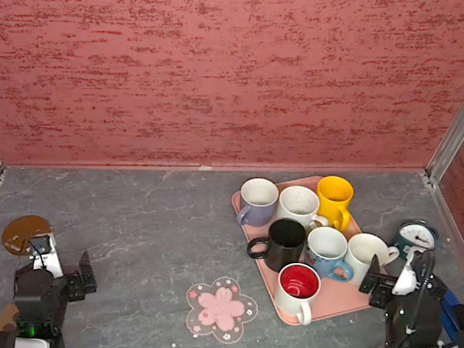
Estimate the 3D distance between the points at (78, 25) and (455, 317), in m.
0.97
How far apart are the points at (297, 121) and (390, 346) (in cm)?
58.5
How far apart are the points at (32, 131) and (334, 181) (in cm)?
76.7
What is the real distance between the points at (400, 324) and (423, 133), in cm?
63.9
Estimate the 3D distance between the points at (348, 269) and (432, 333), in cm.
26.8
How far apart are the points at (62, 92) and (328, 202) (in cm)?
66.5
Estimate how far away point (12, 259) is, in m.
1.07
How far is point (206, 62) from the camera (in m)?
1.01
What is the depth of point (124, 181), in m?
1.22
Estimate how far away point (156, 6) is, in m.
0.91
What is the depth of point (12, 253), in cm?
107.3
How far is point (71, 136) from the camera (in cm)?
118.7
